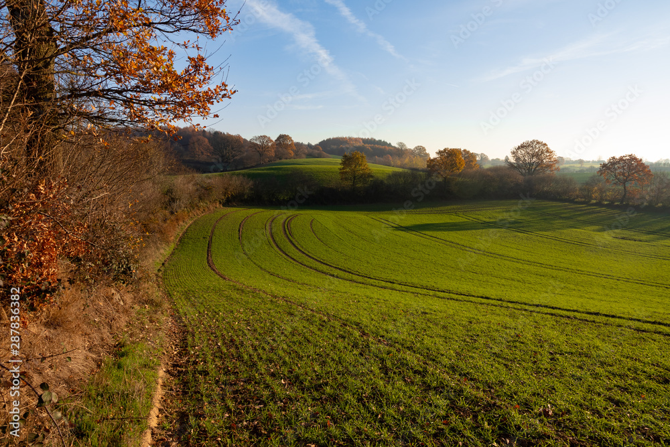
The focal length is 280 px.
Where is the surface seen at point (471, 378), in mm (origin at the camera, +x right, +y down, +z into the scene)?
(4103, 4657, 8461)

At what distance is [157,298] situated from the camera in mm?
14578

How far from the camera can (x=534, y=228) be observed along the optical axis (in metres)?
48.7

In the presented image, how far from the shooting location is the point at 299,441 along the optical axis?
612 centimetres

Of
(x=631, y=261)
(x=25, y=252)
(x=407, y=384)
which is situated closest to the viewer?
(x=25, y=252)

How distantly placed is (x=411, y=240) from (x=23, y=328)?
40.1m

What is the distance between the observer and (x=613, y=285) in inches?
1001

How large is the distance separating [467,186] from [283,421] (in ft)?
248

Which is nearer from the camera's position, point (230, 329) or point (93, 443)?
point (93, 443)

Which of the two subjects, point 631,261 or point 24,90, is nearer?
point 24,90

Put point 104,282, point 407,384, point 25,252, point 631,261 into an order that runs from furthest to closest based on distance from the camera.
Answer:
point 631,261 > point 104,282 > point 407,384 > point 25,252

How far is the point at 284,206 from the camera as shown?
65.2m

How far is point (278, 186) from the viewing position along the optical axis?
71.5m

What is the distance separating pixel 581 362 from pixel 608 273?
2785cm

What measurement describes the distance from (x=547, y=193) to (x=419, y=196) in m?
29.8

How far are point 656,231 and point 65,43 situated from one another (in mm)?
70851

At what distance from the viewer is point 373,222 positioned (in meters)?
51.7

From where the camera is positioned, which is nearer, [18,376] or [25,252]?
[18,376]

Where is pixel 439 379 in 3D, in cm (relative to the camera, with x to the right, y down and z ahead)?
(310, 461, 831)

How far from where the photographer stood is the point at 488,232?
47.1 meters

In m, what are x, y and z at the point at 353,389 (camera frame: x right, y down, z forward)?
(0.51, 4.60, 7.81)

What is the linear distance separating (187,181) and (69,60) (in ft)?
164

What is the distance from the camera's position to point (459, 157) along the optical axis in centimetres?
7169
